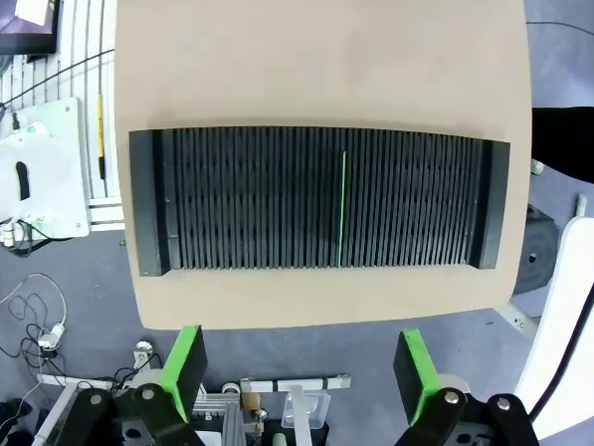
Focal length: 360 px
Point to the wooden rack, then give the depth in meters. No wooden rack in this image
How far is the spot at (x=53, y=281) from where the picture was taken? Report lengths in meters. Round it. Just the number. 1.4
From the camera, how far is the long black ribbed rack at pixel (x=235, y=200)? Report lengths in meters. Round it. Just the number. 0.4
